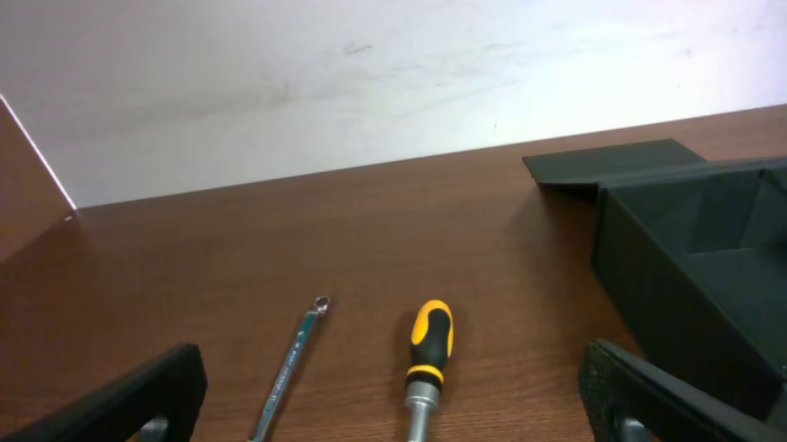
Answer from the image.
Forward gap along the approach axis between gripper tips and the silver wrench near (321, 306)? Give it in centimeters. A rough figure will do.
22 cm
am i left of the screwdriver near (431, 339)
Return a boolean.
true
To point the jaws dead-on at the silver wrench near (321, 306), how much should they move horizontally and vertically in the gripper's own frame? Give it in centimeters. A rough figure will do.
left: 6 cm / down: 15 cm
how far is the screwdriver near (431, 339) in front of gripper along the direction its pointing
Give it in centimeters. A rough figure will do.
14 cm
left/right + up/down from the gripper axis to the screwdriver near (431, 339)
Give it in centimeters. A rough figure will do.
right: 3 cm / down: 12 cm
